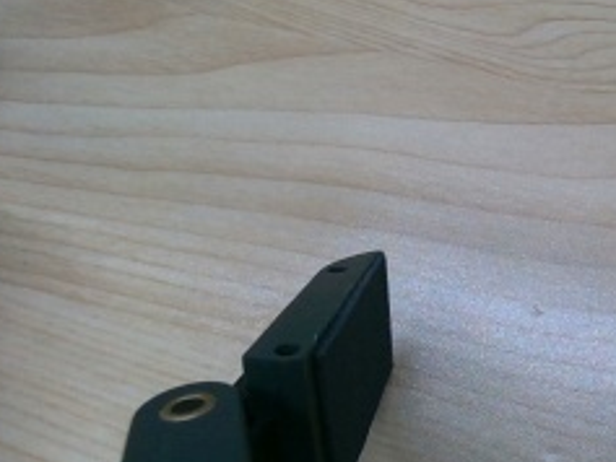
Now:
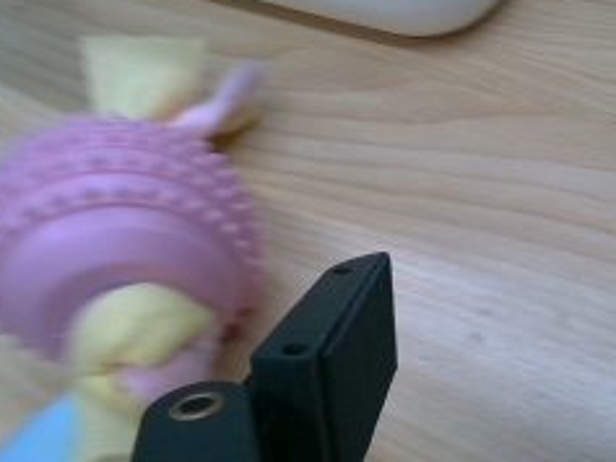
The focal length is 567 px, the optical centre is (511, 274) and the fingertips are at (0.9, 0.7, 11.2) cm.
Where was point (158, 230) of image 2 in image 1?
out of view
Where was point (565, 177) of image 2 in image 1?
[375, 132]
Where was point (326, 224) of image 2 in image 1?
[44, 221]
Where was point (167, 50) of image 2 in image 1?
out of view
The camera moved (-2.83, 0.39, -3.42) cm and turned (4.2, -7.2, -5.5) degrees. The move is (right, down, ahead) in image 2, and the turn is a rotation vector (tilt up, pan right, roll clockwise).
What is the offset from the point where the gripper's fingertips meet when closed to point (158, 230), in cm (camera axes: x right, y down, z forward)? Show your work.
In image 1: out of view, so can't triangulate
Depth by eye ≈ 11.0 cm
Right of the camera = (x − centre x) × depth / focal length = (158 − 511) × 11.0 / 567 = -6.8 cm
Down from the camera = (y − centre y) × depth / focal length = (230 − 274) × 11.0 / 567 = -0.9 cm
Offset = (right, down, depth) − fingertips = (-6.8, -0.9, 11.0) − (0.9, 0.7, 11.2) = (-7.7, -1.6, -0.2) cm
Is that point where the fingertips would close? no
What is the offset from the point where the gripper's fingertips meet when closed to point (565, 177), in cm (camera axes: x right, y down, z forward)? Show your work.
In image 1: (375, 132)
Lens distortion: small
Corrected for the turn = (375, 132) rotated by (-4.2, 7.2, 5.5) degrees = (462, 169)
Shift in x = 462 − 565 = -103 px
Pixels from centre = 462 − 511 = -49 px
Depth = (focal length × move right − pixels from centre × move ahead) / shift = (567 × (-2.83) − (-49) × (-3.42)) / (-103) = (-1604.61 − 167.58) / (-103) = -1772.19 / (-103) = 17.2 cm
Right of the camera = (x − centre x) × depth / focal length = (565 − 511) × 17.2 / 567 = 1.6 cm
Down from the camera = (y − centre y) × depth / focal length = (177 − 274) × 17.2 / 567 = -2.9 cm
Offset = (right, down, depth) − fingertips = (1.6, -2.9, 17.2) − (0.9, 0.7, 11.2) = (0.7, -3.6, 6.0) cm
Is that point where the fingertips would close? no
